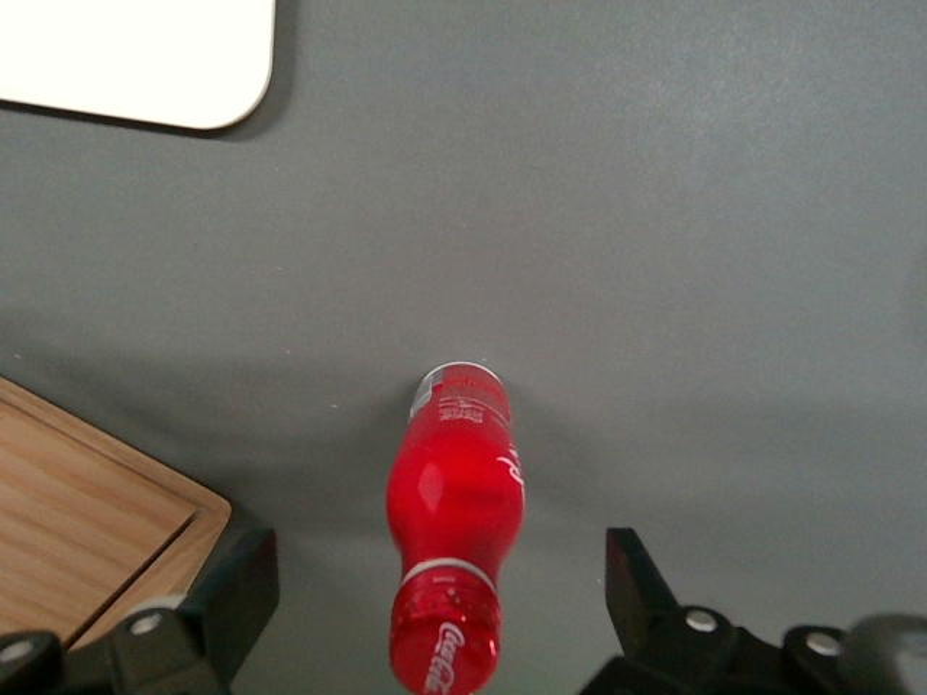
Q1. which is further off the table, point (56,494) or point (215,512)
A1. Of point (56,494) and point (215,512), point (56,494) is higher.

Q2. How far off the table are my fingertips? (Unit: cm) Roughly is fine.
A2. To bring its tips level with the table, the hand must descend 16 centimetres.

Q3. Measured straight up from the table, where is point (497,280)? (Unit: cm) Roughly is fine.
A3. Point (497,280) is 0 centimetres above the table.

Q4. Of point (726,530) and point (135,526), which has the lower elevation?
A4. The one that's lower is point (726,530).

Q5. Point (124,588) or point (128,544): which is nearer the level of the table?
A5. The one that's lower is point (128,544).

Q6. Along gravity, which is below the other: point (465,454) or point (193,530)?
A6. Of point (465,454) and point (193,530), point (193,530) is lower.

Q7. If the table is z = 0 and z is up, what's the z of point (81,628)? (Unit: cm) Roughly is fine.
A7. Point (81,628) is 11 centimetres above the table.

